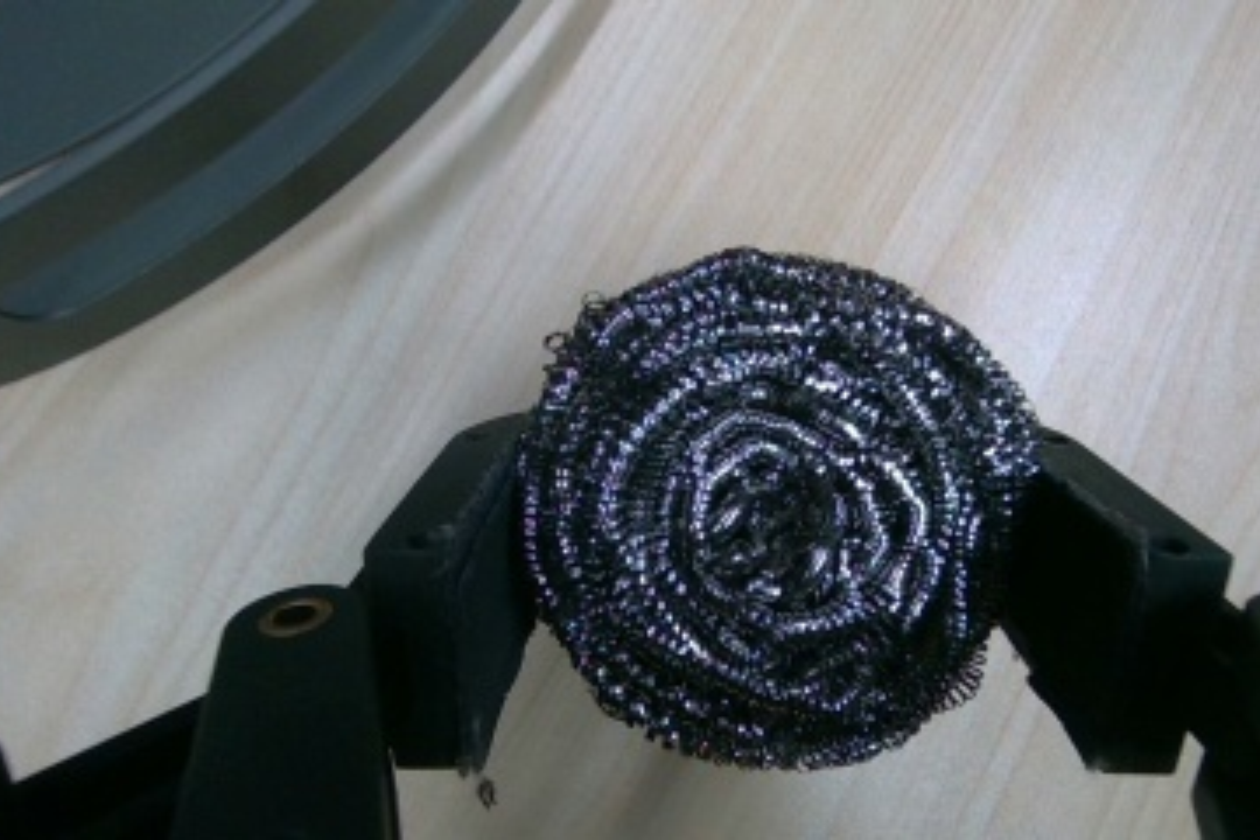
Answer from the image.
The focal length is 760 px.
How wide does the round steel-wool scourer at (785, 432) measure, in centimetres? 5.4 centimetres
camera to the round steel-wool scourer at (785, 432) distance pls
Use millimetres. 80 millimetres
